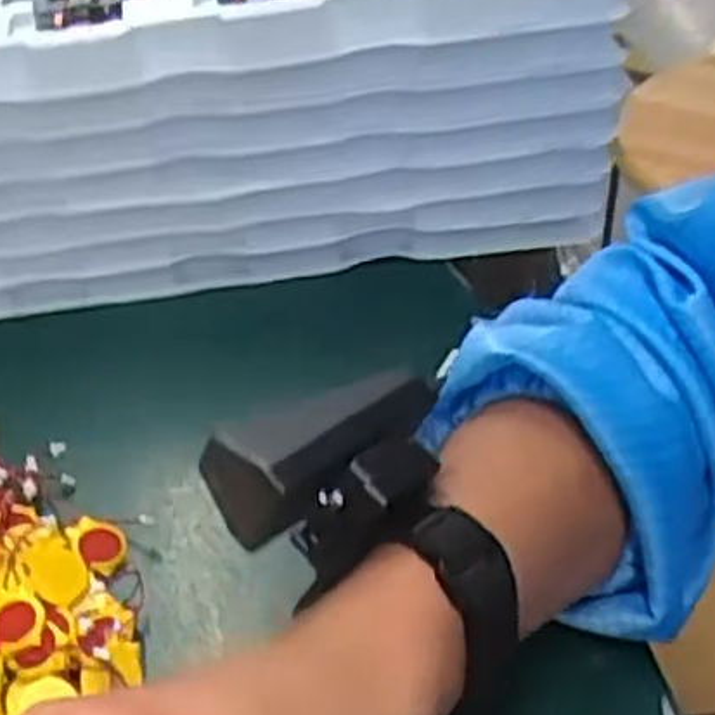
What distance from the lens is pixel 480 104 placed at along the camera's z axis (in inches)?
18.03

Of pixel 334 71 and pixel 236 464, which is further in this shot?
pixel 334 71

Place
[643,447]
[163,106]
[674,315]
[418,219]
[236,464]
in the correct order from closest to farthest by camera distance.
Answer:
[236,464], [643,447], [674,315], [163,106], [418,219]

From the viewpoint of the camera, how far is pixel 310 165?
0.47 m

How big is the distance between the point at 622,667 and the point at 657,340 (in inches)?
4.24

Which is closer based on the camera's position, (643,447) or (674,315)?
(643,447)

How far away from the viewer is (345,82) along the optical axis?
0.44 meters

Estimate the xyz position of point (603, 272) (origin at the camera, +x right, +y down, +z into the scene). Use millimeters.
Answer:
(87, -30, 400)

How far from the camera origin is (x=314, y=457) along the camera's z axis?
298mm

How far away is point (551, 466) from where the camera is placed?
0.33 metres

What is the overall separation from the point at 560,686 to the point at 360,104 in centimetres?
23.9

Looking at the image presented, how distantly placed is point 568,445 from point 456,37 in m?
0.18

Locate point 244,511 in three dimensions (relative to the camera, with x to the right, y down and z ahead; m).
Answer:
(-0.031, 0.043, 0.299)

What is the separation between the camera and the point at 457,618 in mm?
284

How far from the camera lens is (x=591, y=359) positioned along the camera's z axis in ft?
1.11

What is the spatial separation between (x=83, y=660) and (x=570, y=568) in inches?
6.20

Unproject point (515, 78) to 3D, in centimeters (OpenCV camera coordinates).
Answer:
(6.3, -11.3, 45.3)

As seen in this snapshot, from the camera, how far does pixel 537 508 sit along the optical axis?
32.1cm

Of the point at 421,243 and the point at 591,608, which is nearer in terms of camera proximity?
the point at 591,608

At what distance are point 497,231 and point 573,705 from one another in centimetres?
23.1

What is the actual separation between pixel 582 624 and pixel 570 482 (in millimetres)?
60

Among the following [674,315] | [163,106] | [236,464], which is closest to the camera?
[236,464]

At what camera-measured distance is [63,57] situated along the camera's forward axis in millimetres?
418
